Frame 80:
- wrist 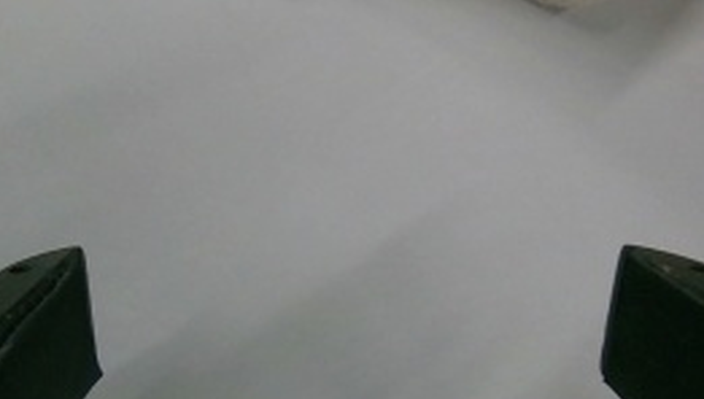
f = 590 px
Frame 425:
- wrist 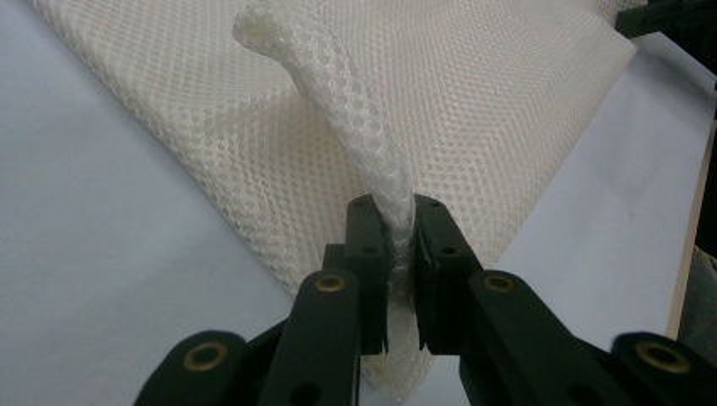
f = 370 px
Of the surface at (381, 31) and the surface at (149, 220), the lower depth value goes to the surface at (149, 220).
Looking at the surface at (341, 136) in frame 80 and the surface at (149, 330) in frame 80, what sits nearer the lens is the surface at (149, 330) in frame 80.
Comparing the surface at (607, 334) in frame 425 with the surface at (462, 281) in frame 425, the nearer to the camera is the surface at (462, 281) in frame 425.
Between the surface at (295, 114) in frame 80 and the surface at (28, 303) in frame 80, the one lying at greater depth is the surface at (295, 114) in frame 80.
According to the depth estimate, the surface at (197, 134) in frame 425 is 4.7 inches from the camera.
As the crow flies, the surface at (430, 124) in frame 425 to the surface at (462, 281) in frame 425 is 4.9 inches.
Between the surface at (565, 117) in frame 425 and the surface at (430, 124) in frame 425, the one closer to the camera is the surface at (430, 124) in frame 425.
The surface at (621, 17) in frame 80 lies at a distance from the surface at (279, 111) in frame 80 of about 5.4 inches.
